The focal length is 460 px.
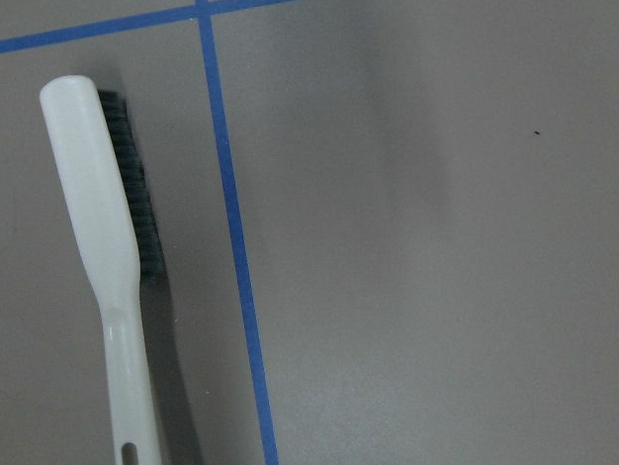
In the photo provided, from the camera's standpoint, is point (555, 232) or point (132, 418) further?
point (555, 232)

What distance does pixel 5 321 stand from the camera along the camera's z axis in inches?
14.04

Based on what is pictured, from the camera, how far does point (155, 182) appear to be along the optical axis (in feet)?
1.15

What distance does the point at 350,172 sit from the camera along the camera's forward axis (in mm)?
345

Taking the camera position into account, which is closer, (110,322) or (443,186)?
(110,322)

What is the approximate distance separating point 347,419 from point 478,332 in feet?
0.39

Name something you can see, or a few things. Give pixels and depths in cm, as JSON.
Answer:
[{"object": "black-bristled brush", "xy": [98, 223], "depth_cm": 29.6}]

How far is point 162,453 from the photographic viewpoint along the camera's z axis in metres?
0.35

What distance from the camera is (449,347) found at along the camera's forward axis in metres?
0.34

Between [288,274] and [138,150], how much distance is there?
0.15m

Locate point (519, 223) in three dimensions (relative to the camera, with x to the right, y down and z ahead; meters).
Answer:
(0.156, -0.007, 0.340)

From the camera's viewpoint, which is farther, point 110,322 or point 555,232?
point 555,232

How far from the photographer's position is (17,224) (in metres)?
0.36

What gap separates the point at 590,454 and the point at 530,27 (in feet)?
1.05

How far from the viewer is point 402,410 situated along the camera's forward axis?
34.4 centimetres

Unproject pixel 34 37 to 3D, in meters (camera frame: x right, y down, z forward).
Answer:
(-0.214, -0.152, 0.354)

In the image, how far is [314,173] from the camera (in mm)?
346

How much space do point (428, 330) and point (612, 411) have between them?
14.8cm
